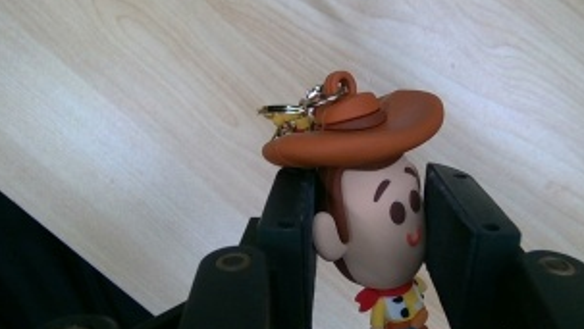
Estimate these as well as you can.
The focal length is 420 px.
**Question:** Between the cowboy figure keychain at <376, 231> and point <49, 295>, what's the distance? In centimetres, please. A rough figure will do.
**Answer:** 35 centimetres.

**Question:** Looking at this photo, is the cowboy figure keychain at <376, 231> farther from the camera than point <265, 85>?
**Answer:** No.

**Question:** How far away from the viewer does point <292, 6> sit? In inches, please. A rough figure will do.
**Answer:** 11 inches.

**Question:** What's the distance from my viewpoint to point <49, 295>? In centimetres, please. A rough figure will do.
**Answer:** 35 centimetres.

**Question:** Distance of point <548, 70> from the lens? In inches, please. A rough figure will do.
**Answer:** 11 inches.

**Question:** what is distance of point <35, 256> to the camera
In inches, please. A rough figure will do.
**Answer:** 14 inches.

